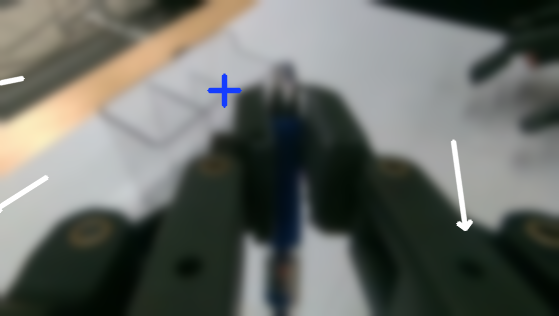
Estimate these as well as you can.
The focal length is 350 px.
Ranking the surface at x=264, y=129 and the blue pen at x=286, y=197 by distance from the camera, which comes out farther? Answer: The blue pen at x=286, y=197.
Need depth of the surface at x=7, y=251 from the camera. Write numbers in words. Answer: Twenty-six centimetres.
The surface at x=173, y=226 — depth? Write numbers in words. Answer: Six centimetres.
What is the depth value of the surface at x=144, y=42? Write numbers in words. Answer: Fifty centimetres.
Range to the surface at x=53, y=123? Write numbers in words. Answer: Thirty-eight centimetres.
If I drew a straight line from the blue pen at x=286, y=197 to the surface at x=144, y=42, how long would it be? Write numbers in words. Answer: Forty-eight centimetres.
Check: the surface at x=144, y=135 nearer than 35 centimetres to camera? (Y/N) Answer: Y.
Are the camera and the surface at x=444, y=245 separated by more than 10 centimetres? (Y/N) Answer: N.
